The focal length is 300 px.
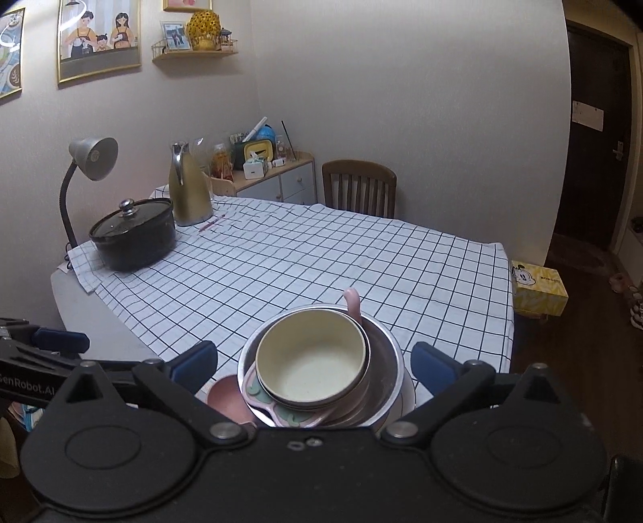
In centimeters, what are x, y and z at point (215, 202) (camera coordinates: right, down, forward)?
(-38.5, -27.6, 108.7)

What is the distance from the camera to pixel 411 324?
1.570 feet

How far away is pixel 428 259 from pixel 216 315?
46.6 cm

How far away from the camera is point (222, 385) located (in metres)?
0.331

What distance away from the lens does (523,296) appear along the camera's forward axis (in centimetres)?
105.9

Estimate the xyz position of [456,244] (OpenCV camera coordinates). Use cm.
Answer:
(35.4, -7.5, 69.9)

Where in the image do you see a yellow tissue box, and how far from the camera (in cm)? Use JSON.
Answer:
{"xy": [539, 290], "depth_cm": 101.4}

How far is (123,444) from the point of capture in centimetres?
4.4

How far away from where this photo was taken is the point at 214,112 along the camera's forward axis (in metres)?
1.280

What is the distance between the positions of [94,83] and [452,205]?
64.41 inches

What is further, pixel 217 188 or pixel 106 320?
pixel 217 188

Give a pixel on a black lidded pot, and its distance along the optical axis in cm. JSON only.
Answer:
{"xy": [135, 235], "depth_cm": 64.9}

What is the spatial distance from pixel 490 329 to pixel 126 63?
1.461 metres

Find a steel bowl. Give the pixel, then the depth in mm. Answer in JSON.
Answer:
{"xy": [388, 354], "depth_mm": 332}

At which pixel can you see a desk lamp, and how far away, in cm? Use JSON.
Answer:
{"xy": [93, 157], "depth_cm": 64.6}

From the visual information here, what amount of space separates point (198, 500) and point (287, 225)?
838 millimetres

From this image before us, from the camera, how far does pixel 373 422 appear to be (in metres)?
0.260

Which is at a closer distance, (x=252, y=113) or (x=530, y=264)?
(x=530, y=264)

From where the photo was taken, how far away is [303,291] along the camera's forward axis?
0.582 metres

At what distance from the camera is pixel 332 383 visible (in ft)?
0.986

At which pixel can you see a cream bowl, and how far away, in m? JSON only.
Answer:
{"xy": [314, 362], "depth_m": 0.331}

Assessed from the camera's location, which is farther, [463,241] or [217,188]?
[217,188]
